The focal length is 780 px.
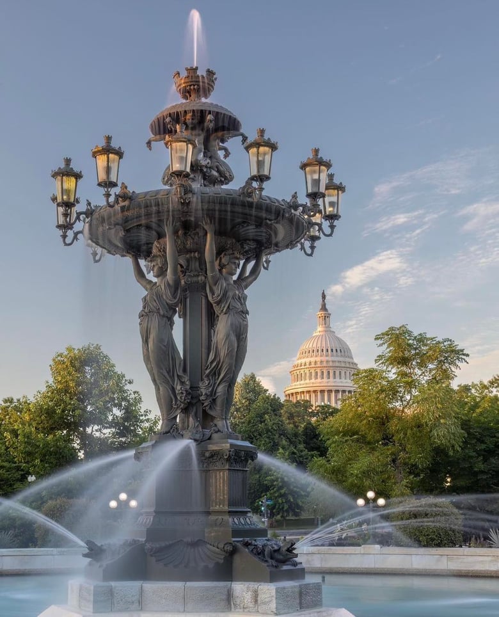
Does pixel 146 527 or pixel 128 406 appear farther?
pixel 128 406

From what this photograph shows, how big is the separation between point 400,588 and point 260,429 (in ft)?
176

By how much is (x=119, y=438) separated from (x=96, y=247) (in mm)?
35176

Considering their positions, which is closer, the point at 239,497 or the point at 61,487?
the point at 239,497

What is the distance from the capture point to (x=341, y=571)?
2297 centimetres

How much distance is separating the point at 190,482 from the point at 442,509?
1908 centimetres

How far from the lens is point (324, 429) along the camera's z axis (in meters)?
46.9

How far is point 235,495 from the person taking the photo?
1082cm

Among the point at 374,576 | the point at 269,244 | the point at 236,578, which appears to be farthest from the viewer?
the point at 374,576

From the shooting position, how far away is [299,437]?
75.4 meters

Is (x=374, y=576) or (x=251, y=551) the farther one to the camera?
(x=374, y=576)

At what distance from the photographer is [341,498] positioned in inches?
1614

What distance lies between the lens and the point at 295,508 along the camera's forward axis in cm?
5769

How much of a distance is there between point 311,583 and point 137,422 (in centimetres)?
3851

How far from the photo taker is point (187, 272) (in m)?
12.2

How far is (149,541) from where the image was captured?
10.4 meters

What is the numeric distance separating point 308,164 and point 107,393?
38.1 meters

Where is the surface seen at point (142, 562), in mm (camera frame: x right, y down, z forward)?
(-1386, 3309, 10156)

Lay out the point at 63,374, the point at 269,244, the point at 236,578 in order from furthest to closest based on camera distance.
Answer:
the point at 63,374 > the point at 269,244 > the point at 236,578

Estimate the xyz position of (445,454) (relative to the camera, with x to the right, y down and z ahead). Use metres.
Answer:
(10.34, 7.67, 41.16)

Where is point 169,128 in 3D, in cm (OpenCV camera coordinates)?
(-134, -302, 1314)

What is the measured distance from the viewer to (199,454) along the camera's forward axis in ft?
36.1

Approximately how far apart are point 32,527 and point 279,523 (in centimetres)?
3376
